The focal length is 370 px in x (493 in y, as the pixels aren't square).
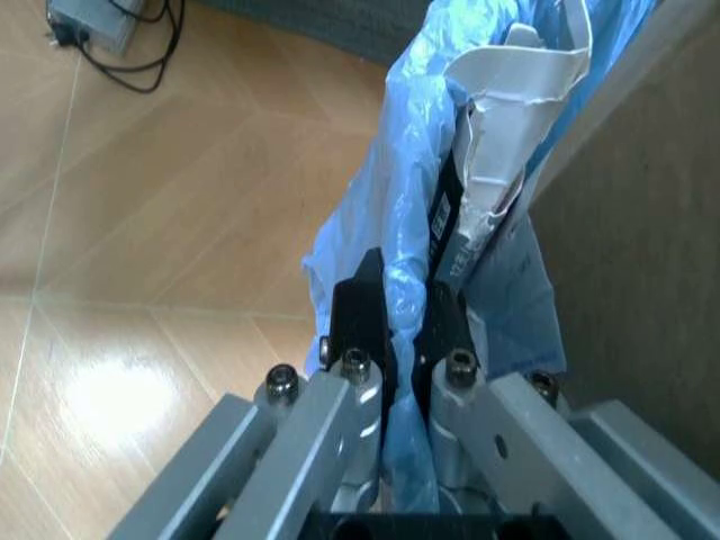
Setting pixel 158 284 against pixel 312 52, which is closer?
pixel 158 284

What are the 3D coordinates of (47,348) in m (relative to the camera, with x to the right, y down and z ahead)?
(-0.609, 0.114, 0.709)

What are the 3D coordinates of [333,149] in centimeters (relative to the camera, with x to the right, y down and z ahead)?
(-6.9, -25.3, 101.7)

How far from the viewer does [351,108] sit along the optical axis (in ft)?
3.49

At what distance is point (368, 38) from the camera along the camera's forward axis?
106.3 cm

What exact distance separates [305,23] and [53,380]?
34.41 inches

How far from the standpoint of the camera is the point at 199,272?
83.2 centimetres

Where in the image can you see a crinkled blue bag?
(394, 213)

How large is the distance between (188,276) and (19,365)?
1.049 feet

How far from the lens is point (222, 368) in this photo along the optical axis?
80.6 centimetres

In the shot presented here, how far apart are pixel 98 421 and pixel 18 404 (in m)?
0.13

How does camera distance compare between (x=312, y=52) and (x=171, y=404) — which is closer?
(x=171, y=404)

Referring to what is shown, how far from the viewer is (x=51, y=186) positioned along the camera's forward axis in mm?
771

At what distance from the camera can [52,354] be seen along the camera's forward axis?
71.0cm

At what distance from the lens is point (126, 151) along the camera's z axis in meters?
0.83

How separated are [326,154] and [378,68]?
0.987ft

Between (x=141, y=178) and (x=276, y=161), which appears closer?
(x=141, y=178)

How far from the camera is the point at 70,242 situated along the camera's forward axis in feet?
2.50
